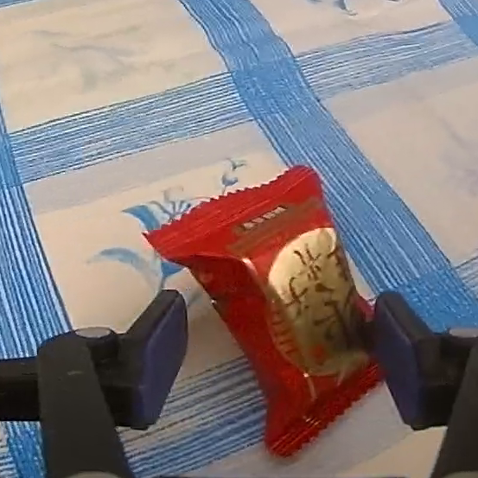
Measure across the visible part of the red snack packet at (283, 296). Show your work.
Real size ~ 6.2 cm
Endpoints: (225, 194), (347, 407)
Size in the image = sqrt((347 - 225)**2 + (407 - 194)**2) = 245 px
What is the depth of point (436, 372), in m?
0.099
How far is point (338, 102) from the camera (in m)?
0.252
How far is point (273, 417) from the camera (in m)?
0.147
